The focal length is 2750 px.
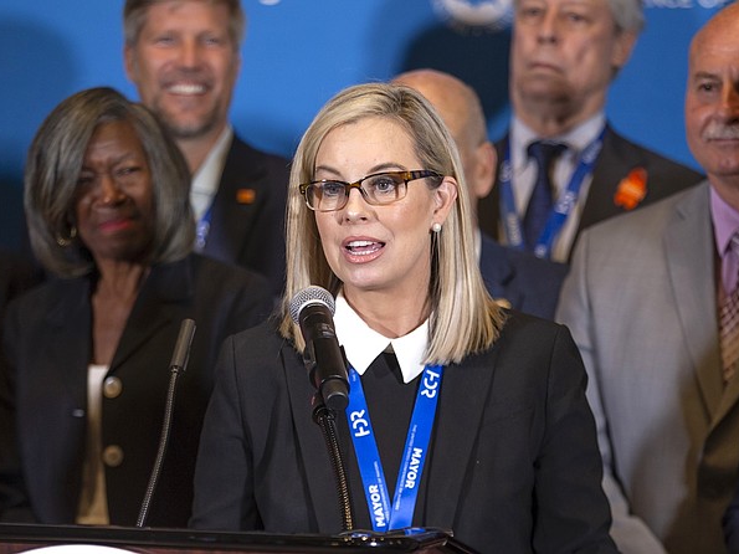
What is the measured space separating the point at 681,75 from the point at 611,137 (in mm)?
322

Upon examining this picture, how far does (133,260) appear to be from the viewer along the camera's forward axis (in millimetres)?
7772

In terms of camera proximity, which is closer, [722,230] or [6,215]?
[722,230]

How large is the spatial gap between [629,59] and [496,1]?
544mm

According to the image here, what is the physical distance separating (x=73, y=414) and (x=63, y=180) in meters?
0.69

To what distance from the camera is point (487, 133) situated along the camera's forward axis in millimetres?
9345

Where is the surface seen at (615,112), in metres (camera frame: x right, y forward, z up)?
(0.84, 9.36, 0.56)

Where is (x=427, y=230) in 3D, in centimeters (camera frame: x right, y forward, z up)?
(12, 555, 9)

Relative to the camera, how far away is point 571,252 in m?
8.78

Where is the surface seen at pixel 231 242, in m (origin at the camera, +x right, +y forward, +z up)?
(-0.45, 9.05, 0.11)

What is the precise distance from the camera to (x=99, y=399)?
7444mm

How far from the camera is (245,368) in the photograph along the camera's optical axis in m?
5.50

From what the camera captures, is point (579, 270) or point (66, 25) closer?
point (579, 270)

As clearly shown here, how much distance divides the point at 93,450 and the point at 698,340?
165 centimetres

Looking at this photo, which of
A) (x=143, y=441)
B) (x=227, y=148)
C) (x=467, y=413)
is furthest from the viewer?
(x=227, y=148)

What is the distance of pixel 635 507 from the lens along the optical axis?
24.1 feet

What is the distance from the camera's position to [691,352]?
7295 millimetres

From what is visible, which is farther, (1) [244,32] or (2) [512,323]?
(1) [244,32]

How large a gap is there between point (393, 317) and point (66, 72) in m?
4.42

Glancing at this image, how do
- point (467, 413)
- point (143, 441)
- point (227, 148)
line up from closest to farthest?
point (467, 413)
point (143, 441)
point (227, 148)

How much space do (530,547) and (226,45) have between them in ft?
14.1

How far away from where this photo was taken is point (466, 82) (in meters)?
9.58

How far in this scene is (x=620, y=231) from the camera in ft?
25.7
